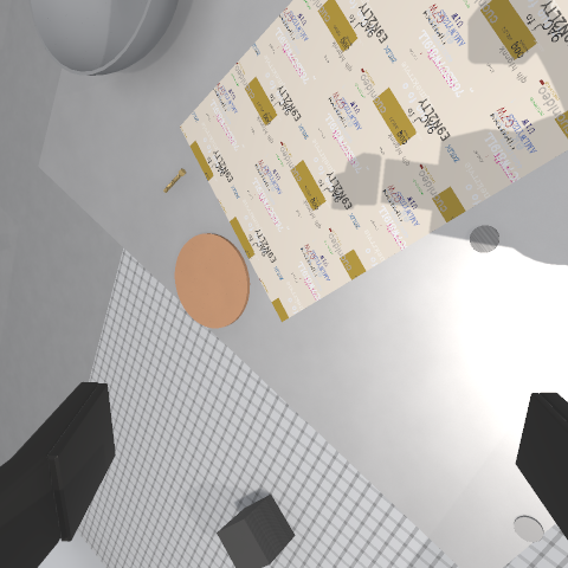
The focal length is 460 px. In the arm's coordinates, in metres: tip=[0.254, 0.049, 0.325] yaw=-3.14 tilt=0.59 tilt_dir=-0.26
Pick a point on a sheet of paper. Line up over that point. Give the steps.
Sheet of paper: at (400, 123)
Where the gripper would land: (483, 287)
Offset right in the picture ≈ -0.066 m
Offset up in the picture ≈ 0.110 m
Picture right, in the arm's axes = (cos(yaw), sin(yaw)) = (cos(-3.14), sin(-3.14)) = (-1.000, -0.002)
Picture up, in the arm's axes = (-sin(yaw), cos(yaw)) = (0.002, -1.000)
Move = offset right × picture right + offset up × picture up = -0.066 × (-1.000, -0.002) + 0.110 × (0.002, -1.000) = (0.066, -0.110) m
Goal = tip + move = (0.254, 0.049) + (0.066, -0.110) = (0.320, -0.061) m
Distance to move = √(0.066² + (-0.110)²) = 0.128 m
Lined up already (within 0.02 m)? 0.128 ≥ 0.02, so no
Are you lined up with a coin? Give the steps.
Coin: at (484, 239)
Where the gripper would land: (483, 287)
Offset right in the picture ≈ -0.003 m
Offset up in the picture ≈ 0.032 m
Picture right, in the arm's axes = (cos(yaw), sin(yaw)) = (cos(-3.14), sin(-3.14)) = (-1.000, -0.002)
Picture up, in the arm's axes = (-sin(yaw), cos(yaw)) = (0.002, -1.000)
Move = offset right × picture right + offset up × picture up = -0.003 × (-1.000, -0.002) + 0.032 × (0.002, -1.000) = (0.003, -0.032) m
Goal = tip + move = (0.254, 0.049) + (0.003, -0.032) = (0.257, 0.017) m
Distance to move = √(0.003² + (-0.032)²) = 0.032 m
Lined up (within 0.02 m)? 0.032 ≥ 0.02, so no
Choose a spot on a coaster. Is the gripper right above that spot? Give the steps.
Coaster: at (212, 281)
Where the gripper would land: (483, 287)
Offset right in the picture ≈ -0.238 m
Offset up in the picture ≈ -0.023 m
Picture right, in the arm's axes = (cos(yaw), sin(yaw)) = (cos(-3.14), sin(-3.14)) = (-1.000, -0.002)
Picture up, in the arm's axes = (-sin(yaw), cos(yaw)) = (0.002, -1.000)
Move = offset right × picture right + offset up × picture up = -0.238 × (-1.000, -0.002) + (-0.023) × (0.002, -1.000) = (0.238, 0.023) m
Goal = tip + move = (0.254, 0.049) + (0.238, 0.023) = (0.492, 0.072) m
Distance to move = √(0.238² + 0.023²) = 0.239 m
Lined up (within 0.02 m)? 0.239 ≥ 0.02, so no
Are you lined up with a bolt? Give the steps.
Bolt: at (174, 180)
Where the gripper would land: (483, 287)
Offset right in the picture ≈ -0.285 m
Offset up in the picture ≈ 0.070 m
Picture right, in the arm's axes = (cos(yaw), sin(yaw)) = (cos(-3.14), sin(-3.14)) = (-1.000, -0.002)
Picture up, in the arm's axes = (-sin(yaw), cos(yaw)) = (0.002, -1.000)
Move = offset right × picture right + offset up × picture up = -0.285 × (-1.000, -0.002) + 0.070 × (0.002, -1.000) = (0.285, -0.069) m
Goal = tip + move = (0.254, 0.049) + (0.285, -0.069) = (0.539, -0.020) m
Distance to move = √(0.285² + (-0.069)²) = 0.293 m
Lined up (within 0.02 m)? 0.293 ≥ 0.02, so no
